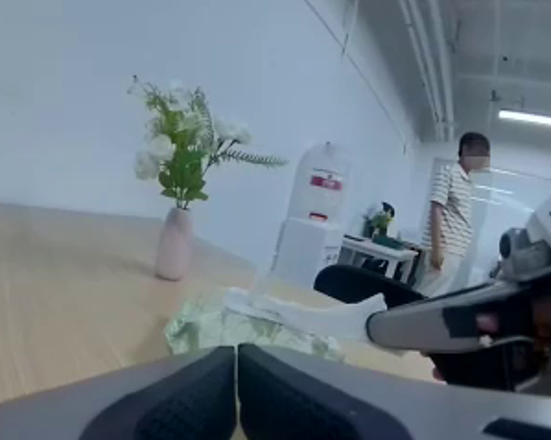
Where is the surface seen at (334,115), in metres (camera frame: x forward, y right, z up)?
(1.934, 0.435, 0.755)

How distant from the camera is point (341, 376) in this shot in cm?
8.4

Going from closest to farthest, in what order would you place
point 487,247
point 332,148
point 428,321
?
point 428,321, point 332,148, point 487,247

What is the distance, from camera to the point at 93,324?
250 mm

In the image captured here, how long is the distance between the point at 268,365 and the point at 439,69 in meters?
3.58

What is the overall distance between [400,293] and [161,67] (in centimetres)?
107.2

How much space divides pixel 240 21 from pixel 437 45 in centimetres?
221.6

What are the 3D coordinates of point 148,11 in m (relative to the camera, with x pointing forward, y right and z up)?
(0.744, -0.411, 0.714)

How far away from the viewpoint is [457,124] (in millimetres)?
4216

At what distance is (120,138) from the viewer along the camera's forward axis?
0.80 metres

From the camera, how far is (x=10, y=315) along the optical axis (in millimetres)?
199

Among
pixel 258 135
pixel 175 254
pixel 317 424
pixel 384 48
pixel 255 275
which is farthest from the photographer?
pixel 384 48

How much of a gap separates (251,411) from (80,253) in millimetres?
478

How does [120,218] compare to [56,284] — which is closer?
[56,284]

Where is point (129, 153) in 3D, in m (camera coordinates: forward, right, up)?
(0.836, -0.485, 0.226)

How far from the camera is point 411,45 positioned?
7.896ft

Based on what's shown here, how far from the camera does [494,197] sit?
4004 millimetres

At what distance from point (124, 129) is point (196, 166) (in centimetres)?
58.6

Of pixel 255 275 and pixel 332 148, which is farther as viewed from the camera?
pixel 332 148

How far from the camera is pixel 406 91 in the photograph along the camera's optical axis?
3344 millimetres

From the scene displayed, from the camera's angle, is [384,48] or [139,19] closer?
[139,19]

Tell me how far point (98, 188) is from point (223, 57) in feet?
2.44

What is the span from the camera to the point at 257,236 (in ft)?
5.02
